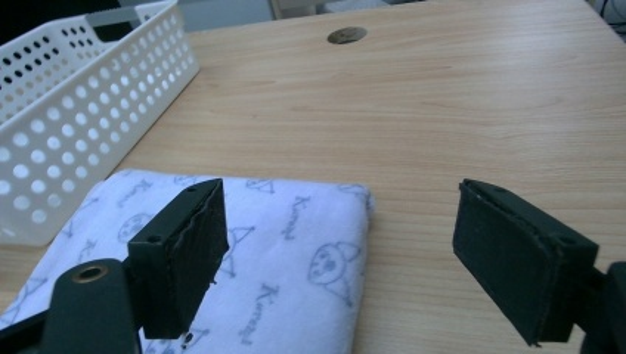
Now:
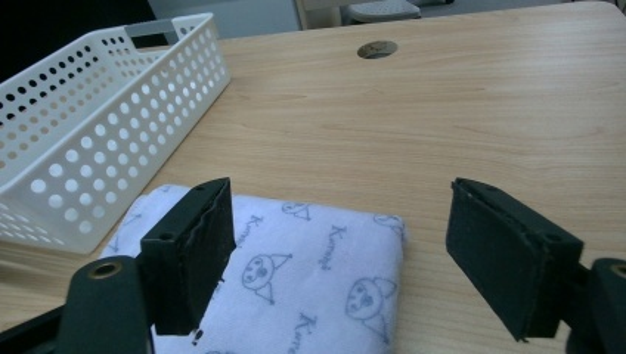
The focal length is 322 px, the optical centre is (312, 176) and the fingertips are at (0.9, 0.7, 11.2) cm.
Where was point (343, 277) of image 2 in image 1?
[306, 245]
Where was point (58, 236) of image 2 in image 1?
[7, 227]
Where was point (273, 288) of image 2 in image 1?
[235, 261]
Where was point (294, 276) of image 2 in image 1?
[256, 248]
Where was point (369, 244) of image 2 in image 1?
[333, 210]
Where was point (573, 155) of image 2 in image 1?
[535, 123]
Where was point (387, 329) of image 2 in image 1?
[350, 292]
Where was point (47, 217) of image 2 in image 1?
out of view
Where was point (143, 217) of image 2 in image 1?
[101, 201]
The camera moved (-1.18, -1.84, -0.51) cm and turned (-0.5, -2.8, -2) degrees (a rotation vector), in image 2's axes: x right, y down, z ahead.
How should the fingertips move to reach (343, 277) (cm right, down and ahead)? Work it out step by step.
Match in image 1: (306, 245)
Lens distortion: small
With the camera's turn undone = (306, 245) rotated by (0.5, 2.8, 2) degrees = (319, 242)
Parallax in y = 242 - 277 = -35 px
Pixels from centre = 242 - 176 = 66 px
Depth = (focal length × move down - pixels from centre × move ahead) / parallax = (322 × (-1.84) - 66 × (-0.51)) / (-35) = (-592.48 - (-33.66)) / (-35) = -558.82 / (-35) = 16.0 cm
Right of the camera = (x - centre x) × depth / focal length = (343 - 312) × 16.0 / 322 = 1.5 cm
Down from the camera = (y - centre y) × depth / focal length = (277 - 176) × 16.0 / 322 = 5.0 cm
Offset = (right, down, depth) - fingertips = (1.5, 5.0, 16.0) - (0.9, 0.7, 11.2) = (0.6, 4.3, 4.8) cm
Between the fingers? no
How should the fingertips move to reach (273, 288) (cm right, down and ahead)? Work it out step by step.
Match in image 1: (235, 261)
Lens distortion: small
With the camera's turn undone = (235, 261) rotated by (0.5, 2.8, 2) degrees = (249, 255)
Parallax in y = 255 - 288 = -33 px
Pixels from centre = 255 - 176 = 79 px
Depth = (focal length × move down - pixels from centre × move ahead) / parallax = (322 × (-1.84) - 79 × (-0.51)) / (-33) = (-592.48 - (-40.29)) / (-33) = -552.19 / (-33) = 16.7 cm
Right of the camera = (x - centre x) × depth / focal length = (273 - 312) × 16.7 / 322 = -2.0 cm
Down from the camera = (y - centre y) × depth / focal length = (288 - 176) × 16.7 / 322 = 5.8 cm
Offset = (right, down, depth) - fingertips = (-2.0, 5.8, 16.7) - (0.9, 0.7, 11.2) = (-2.9, 5.1, 5.5) cm
Between the fingers? no
